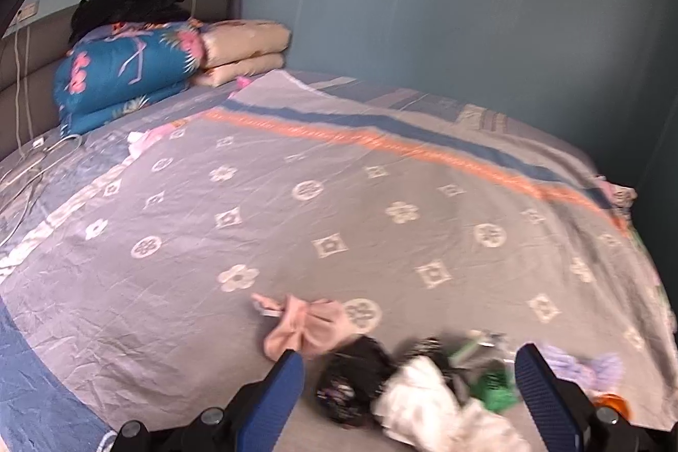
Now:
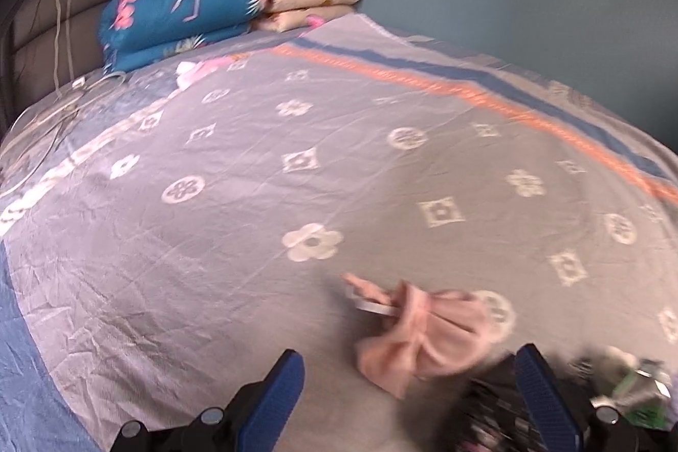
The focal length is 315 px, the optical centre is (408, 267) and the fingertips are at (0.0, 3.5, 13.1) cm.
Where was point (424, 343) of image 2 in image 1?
[304, 333]
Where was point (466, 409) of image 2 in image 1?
[325, 368]
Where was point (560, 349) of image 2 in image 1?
[419, 335]
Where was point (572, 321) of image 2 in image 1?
[433, 313]
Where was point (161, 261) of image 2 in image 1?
[138, 299]
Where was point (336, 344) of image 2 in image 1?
[255, 341]
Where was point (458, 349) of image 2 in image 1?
[325, 334]
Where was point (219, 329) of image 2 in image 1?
[180, 339]
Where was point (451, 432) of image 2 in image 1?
[318, 385]
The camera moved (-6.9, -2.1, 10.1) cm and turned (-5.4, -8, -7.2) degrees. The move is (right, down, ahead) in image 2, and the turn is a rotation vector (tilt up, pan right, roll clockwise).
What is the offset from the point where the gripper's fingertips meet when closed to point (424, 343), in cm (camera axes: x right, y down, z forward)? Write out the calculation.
Match in image 1: (304, 333)
Lens distortion: too large to triangulate
Estimated depth ≈ 18.1 cm
Right of the camera = (x − centre x) × depth ÷ focal length = (424 − 408) × 18.1 ÷ 315 = 0.9 cm
Down from the camera = (y − centre y) × depth ÷ focal length = (343 − 267) × 18.1 ÷ 315 = 4.4 cm
Offset = (right, down, depth) − fingertips = (0.9, 4.4, 18.1) − (0.0, 3.5, 13.1) = (0.9, 0.9, 5.0) cm
Is that point where the fingertips would close? no
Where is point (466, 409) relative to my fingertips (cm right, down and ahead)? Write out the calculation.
Match in image 1: (325, 368)
Lens distortion: too large to triangulate
Estimated depth ≈ 14.3 cm
Right of the camera ≈ 2.9 cm
Down from the camera ≈ 7.0 cm
Offset = (right, down, depth) − fingertips = (2.9, 7.0, 14.3) − (0.0, 3.5, 13.1) = (2.9, 3.5, 1.2) cm
Is that point where the fingertips would close? no
